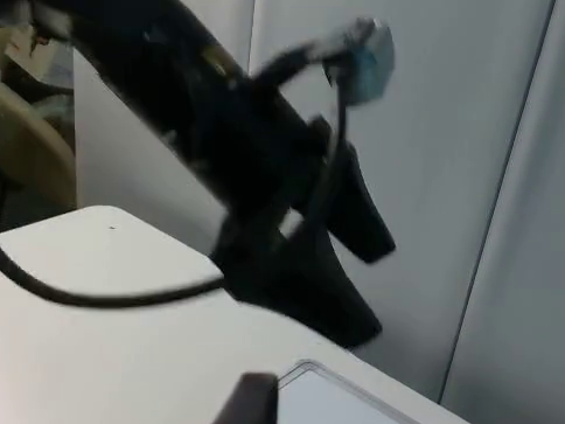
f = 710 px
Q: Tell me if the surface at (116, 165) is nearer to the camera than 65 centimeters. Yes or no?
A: no
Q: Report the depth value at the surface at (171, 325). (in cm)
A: approximately 90 centimeters
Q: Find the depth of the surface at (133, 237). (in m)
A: approximately 1.09 meters
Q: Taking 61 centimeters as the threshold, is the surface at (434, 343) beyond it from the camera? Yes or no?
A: yes
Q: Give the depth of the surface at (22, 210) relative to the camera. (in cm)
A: approximately 214 centimeters
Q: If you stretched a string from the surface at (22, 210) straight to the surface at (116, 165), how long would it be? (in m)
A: approximately 1.02 meters
